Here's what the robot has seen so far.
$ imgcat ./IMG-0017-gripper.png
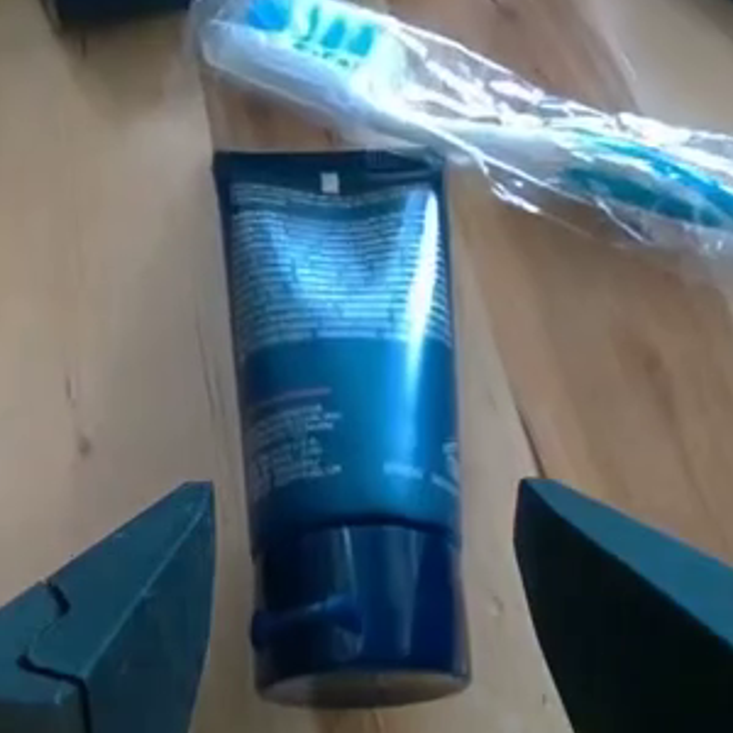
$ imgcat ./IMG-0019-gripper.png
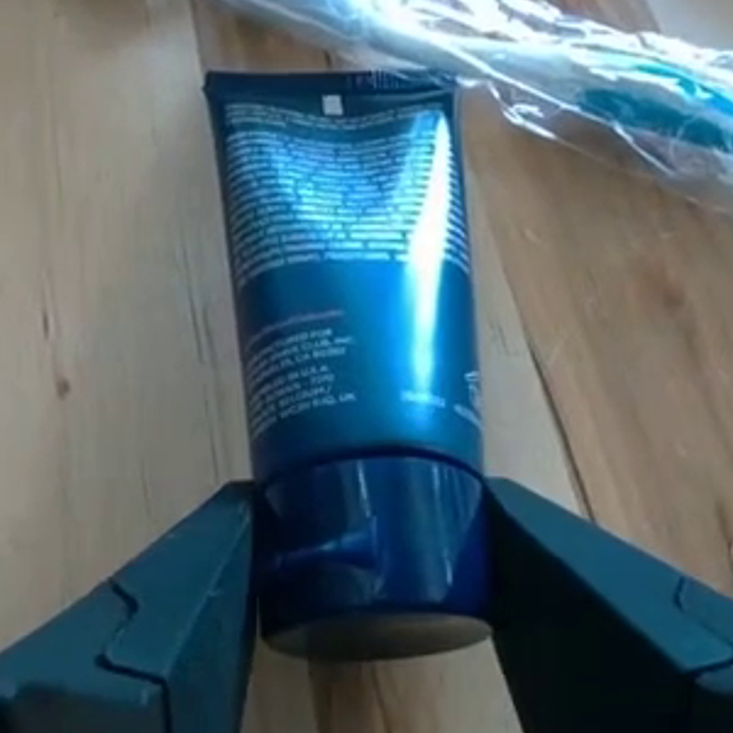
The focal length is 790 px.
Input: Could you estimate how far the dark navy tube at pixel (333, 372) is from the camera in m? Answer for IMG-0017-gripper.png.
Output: Approx. 0.117m
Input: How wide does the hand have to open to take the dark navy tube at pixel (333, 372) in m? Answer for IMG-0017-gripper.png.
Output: Approx. 0.032m
